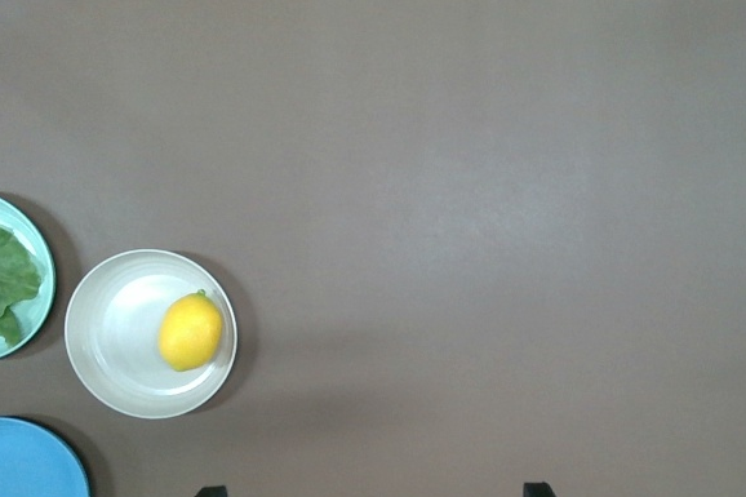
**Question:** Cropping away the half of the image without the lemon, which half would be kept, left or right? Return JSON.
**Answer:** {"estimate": "left"}

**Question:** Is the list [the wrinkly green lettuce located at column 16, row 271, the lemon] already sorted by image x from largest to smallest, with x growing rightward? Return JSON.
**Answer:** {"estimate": "no"}

